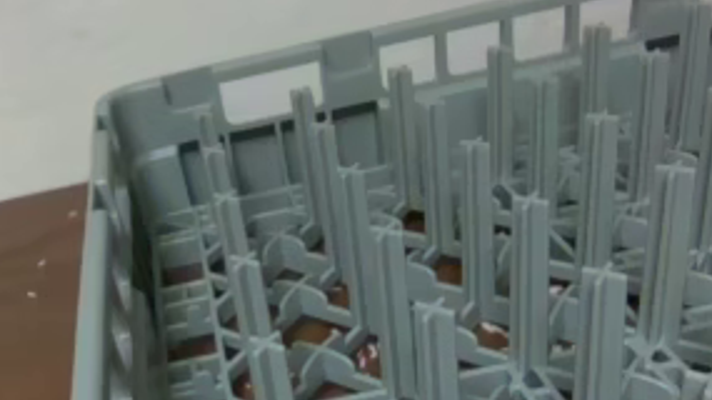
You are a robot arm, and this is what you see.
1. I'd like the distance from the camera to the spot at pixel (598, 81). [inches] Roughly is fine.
18 in
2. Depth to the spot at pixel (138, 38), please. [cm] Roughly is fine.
56 cm
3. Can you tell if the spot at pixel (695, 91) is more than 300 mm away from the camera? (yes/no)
yes
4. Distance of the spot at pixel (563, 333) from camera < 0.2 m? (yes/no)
no
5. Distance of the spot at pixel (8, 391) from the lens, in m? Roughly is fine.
0.38 m
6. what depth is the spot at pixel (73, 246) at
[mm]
502 mm
